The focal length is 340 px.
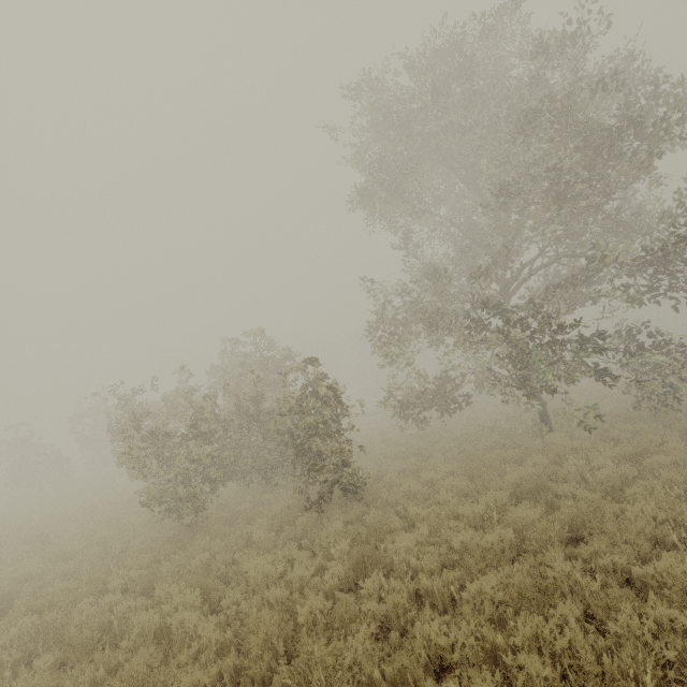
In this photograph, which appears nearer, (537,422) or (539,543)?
(539,543)

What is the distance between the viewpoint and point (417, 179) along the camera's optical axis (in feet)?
44.7

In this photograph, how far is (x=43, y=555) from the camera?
33.9ft

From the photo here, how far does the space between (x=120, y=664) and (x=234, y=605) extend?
1732 mm

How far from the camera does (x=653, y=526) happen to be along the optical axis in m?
5.83

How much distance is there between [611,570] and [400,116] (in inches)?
542

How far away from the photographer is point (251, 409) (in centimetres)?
1304

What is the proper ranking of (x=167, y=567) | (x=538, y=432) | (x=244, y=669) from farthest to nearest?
(x=538, y=432) > (x=167, y=567) > (x=244, y=669)

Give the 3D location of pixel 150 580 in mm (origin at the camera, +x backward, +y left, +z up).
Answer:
(-7184, 4030, -4950)

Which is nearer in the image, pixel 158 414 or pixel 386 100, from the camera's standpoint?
pixel 386 100

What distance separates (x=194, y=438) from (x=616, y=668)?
10213 millimetres

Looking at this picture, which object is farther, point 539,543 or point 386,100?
point 386,100

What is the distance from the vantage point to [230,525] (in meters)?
10.9

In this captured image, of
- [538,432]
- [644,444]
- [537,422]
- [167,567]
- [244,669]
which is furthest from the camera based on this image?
[537,422]

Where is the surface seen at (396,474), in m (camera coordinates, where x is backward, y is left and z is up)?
(-11.59, -1.79, -4.44)

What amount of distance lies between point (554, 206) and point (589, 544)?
8760 millimetres

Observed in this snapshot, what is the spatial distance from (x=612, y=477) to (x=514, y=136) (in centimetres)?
927

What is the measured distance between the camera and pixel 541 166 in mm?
10406

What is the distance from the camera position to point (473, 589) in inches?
193

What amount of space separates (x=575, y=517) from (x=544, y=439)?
22.4ft

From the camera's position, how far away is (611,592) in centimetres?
412

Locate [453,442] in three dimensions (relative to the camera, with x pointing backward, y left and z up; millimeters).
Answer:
(-14695, -4707, -4248)
